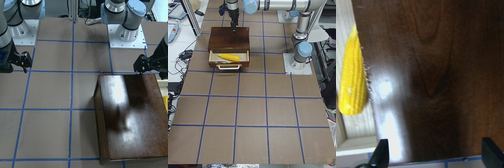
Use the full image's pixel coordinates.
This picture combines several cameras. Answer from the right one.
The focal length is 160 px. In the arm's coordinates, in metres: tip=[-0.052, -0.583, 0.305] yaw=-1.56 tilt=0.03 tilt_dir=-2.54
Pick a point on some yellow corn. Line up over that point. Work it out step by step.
Yellow corn: at (353, 77)
Where the gripper would land: (428, 110)
Error right in the picture ≈ -0.138 m
Error up in the picture ≈ 0.054 m
Picture right, in the arm's axes = (cos(yaw), sin(yaw)) = (cos(-1.56), sin(-1.56)) = (0.011, -1.000)
Picture up, in the arm's axes = (-sin(yaw), cos(yaw)) = (1.000, 0.011)
Move = error right × picture right + error up × picture up = -0.138 × (0.011, -1.000) + 0.054 × (1.000, 0.011) = (0.052, 0.139) m
New position = tip + move = (-0.052, -0.583) + (0.052, 0.139) = (0.000, -0.444) m
Distance to move = √(0.052² + 0.139²) = 0.148 m
Already lined up (within 0.02 m)? 0.148 ≥ 0.02, so no
